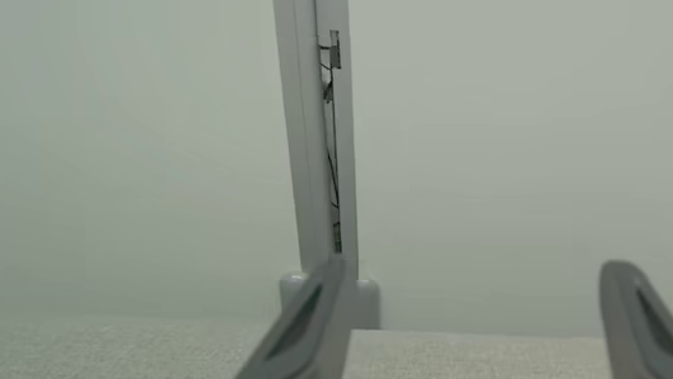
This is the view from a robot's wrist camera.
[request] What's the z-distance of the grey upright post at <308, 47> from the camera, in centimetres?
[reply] Its depth is about 60.9 cm.
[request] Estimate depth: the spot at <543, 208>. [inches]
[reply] I'd say 23.6 in.
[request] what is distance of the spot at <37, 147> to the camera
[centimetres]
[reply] Around 71.1 cm.
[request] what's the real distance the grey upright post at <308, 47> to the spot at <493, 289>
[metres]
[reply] Best guess: 0.306 m.
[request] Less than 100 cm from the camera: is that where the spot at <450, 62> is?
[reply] Yep
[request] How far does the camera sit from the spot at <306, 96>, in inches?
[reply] Close to 24.6 in.
